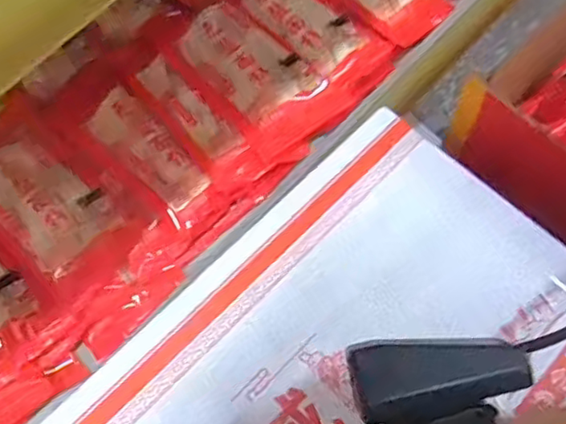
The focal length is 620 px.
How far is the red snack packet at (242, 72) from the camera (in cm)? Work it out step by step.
Edge pixels: (187, 10), (311, 140)
True span ~ 13.7 cm
Span in the image = sqrt((311 - 187)**2 + (140 - 10)**2) = 180 px
Distance = focal length * true span / span in the image = 620 * 13.7 / 180 = 47.2 cm
